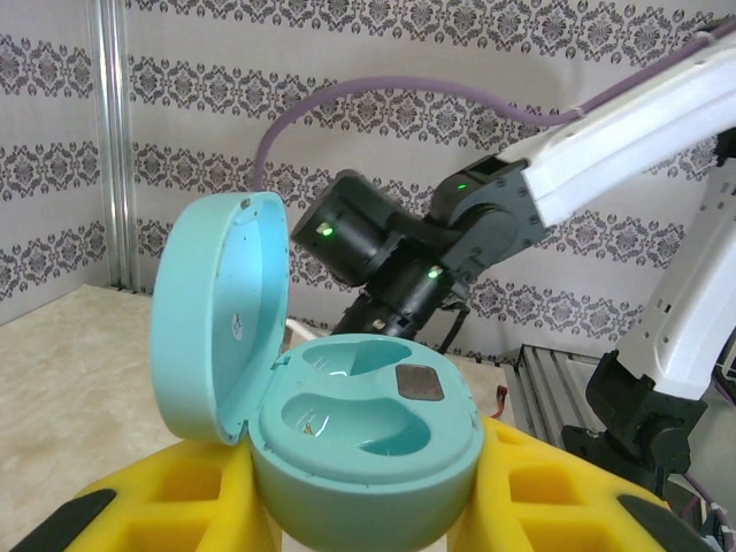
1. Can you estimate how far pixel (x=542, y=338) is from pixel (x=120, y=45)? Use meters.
My estimate is 0.824 m.
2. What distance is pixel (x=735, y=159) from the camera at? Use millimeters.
The depth is 349 mm.
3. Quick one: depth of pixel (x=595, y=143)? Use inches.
The depth is 12.0 in.
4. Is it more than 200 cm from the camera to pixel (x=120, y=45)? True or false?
false
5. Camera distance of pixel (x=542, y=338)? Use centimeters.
I'd estimate 75.1 cm.
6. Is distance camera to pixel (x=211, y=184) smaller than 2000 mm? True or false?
true
